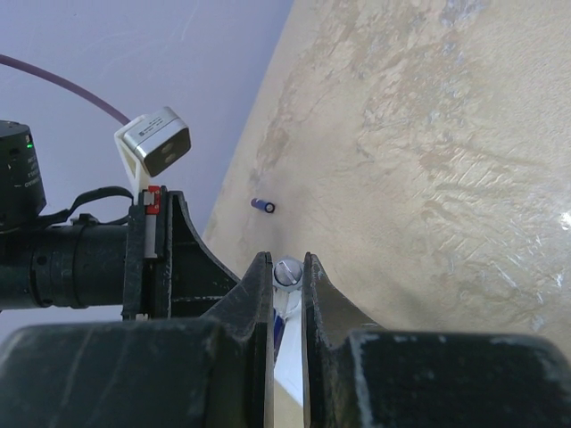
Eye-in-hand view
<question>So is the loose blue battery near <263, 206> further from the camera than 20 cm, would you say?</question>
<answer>Yes.</answer>
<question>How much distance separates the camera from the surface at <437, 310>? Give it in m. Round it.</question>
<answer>0.15</answer>
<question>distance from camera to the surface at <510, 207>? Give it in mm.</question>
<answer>135</answer>
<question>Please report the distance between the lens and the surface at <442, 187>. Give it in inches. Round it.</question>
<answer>7</answer>
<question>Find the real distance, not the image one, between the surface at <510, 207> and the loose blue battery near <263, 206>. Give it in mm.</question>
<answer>229</answer>
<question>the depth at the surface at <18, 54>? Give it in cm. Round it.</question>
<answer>42</answer>
